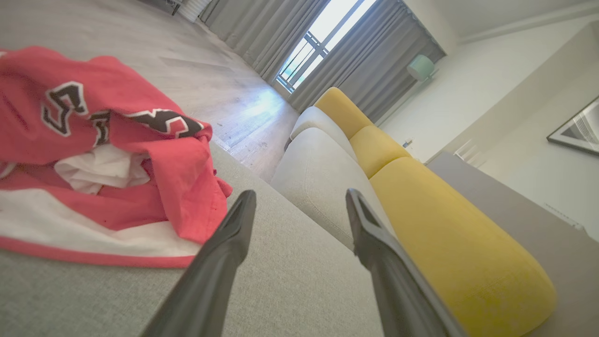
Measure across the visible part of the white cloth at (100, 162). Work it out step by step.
Physical size ~ 3.3 cm
Edge pixels: (97, 146), (105, 185)
Size in the image = sqrt((105 - 97)**2 + (185 - 146)**2) = 40 px
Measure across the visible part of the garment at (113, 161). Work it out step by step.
Physical size ~ 16.1 cm
Edge pixels: (109, 264), (118, 61)
Size in the image = sqrt((118 - 109)**2 + (264 - 61)**2) = 203 px
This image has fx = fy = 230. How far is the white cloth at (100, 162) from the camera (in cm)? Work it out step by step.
Distance from the camera = focal length * physical size / size in the image = 230 * 3.3 / 40 = 19.0 cm
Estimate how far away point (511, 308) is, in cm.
67.2
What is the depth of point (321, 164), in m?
0.910
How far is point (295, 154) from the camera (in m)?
1.075
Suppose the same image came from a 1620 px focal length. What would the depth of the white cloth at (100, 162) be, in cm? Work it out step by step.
Distance from the camera = focal length * physical size / size in the image = 1620 * 3.3 / 40 = 133.7 cm
